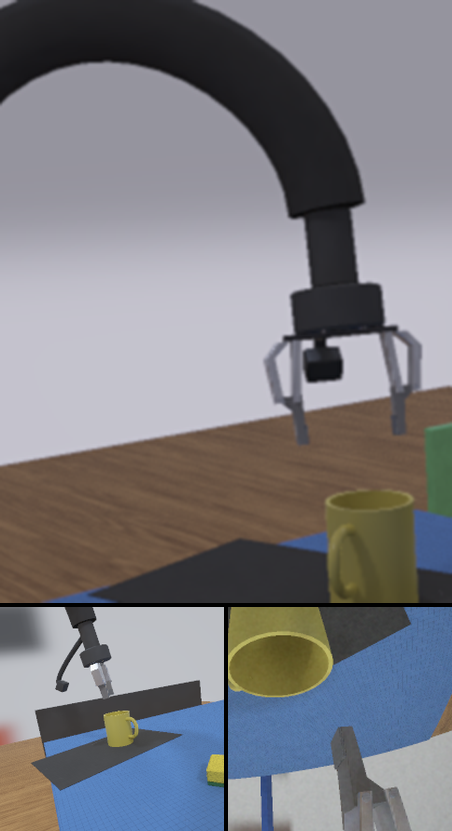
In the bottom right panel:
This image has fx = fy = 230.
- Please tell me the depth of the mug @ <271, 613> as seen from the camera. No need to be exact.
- The distance between the lens and the mug @ <271, 613> is 12 centimeters.
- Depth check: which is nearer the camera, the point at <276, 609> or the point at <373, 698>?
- Comparing how far the point at <276, 609> and the point at <373, 698> are from the camera, the nearer is the point at <276, 609>.
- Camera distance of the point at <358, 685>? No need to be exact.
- Seen from the camera, the point at <358, 685> lies at a depth of 38 centimeters.
